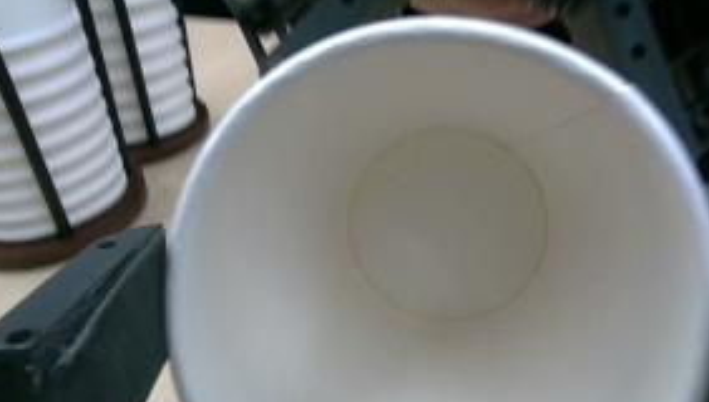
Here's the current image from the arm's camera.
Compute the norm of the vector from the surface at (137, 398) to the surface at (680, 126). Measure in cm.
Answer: 11.9
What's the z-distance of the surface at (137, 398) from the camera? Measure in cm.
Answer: 7.5
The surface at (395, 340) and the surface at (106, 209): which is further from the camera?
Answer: surface at (106, 209)
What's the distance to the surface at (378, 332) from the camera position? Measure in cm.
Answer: 10.4
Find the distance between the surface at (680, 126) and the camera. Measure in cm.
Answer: 11.9
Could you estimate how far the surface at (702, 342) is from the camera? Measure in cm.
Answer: 6.6
